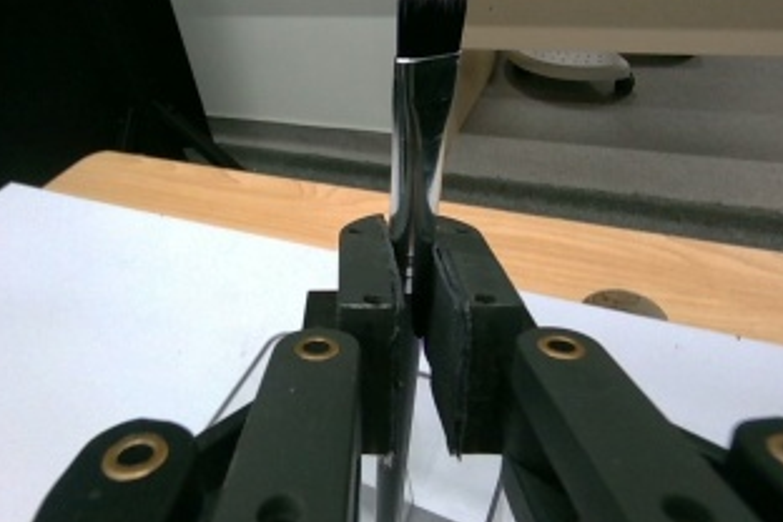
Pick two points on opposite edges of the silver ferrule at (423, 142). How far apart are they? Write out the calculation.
Physical size ~ 4.0 cm
Endpoints: (418, 290), (426, 59)
Apparent size = sqrt((426 - 418)**2 + (290 - 59)**2) = 231 px
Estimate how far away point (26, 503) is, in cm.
26.7
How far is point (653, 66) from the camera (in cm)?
181.5
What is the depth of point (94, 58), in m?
1.419
